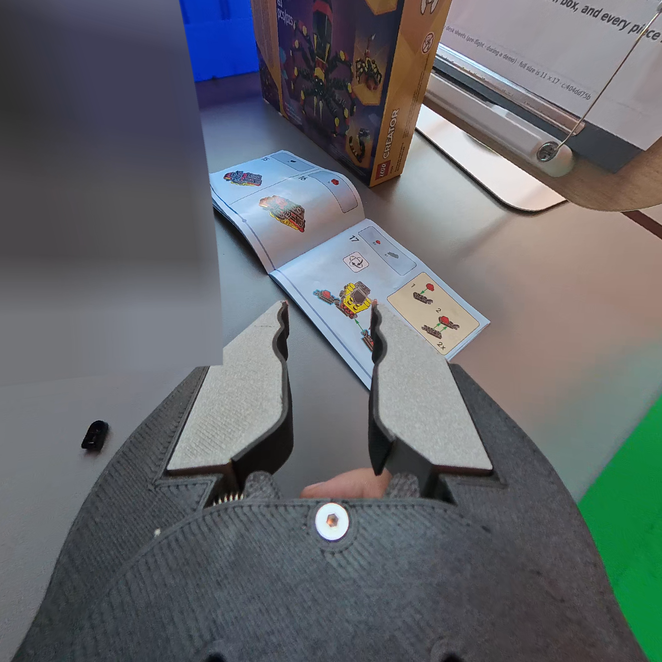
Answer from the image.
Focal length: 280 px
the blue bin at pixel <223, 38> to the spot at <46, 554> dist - 481 mm
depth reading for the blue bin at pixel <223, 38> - 321 mm
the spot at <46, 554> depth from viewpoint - 129 mm
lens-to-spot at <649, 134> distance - 165 mm
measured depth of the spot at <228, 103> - 326 mm
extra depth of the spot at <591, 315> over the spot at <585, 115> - 45 mm
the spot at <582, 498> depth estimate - 151 mm
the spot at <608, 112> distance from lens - 174 mm
